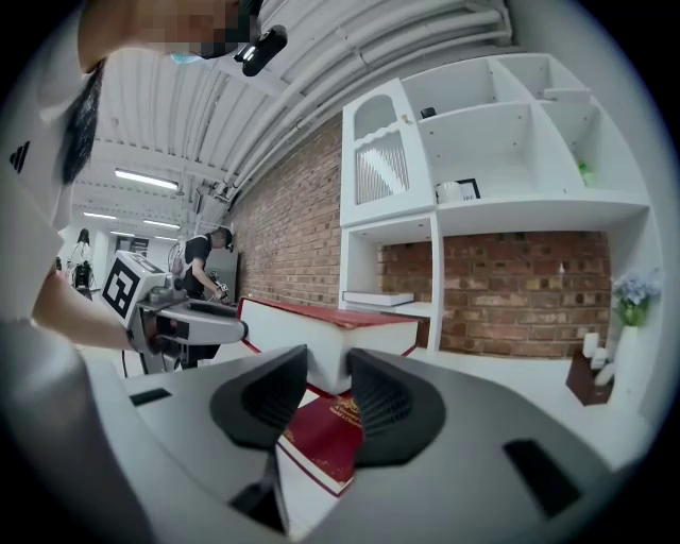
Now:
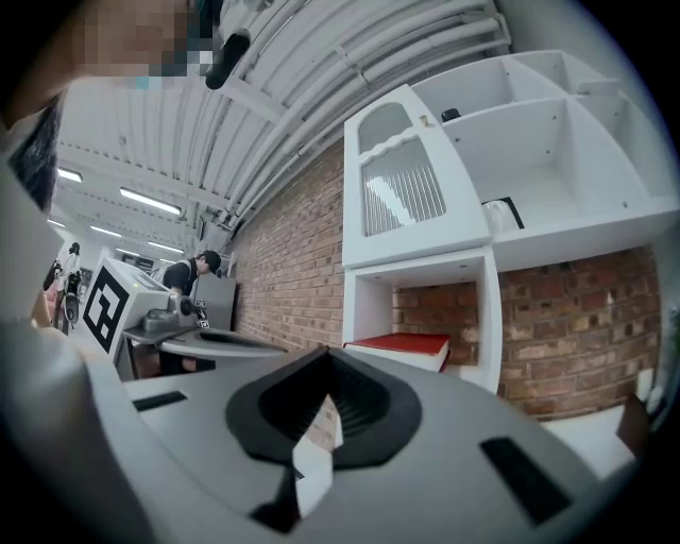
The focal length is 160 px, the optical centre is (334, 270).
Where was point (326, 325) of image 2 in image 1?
[326, 280]
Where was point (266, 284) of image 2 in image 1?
[269, 250]
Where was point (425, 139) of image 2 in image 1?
[403, 134]
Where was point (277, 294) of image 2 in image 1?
[281, 258]
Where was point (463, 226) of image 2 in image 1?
[418, 198]
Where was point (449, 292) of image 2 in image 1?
[422, 250]
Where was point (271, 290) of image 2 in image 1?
[274, 255]
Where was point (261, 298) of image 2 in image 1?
[265, 263]
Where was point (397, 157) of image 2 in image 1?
[383, 145]
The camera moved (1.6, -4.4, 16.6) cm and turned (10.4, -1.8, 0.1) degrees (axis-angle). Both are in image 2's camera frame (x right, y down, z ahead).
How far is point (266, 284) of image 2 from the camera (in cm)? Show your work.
In image 1: (269, 250)
Lens distortion: small
With the camera's turn undone = (269, 250) rotated by (-10.4, 1.8, -0.1) degrees = (275, 279)
Shift in x = 275 - 266 = 9 px, too small to triangulate
Depth by eye ≈ 137.3 cm
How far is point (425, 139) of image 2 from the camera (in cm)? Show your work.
In image 1: (403, 134)
Lens distortion: too large to triangulate
Depth by eye ≈ 27.7 cm
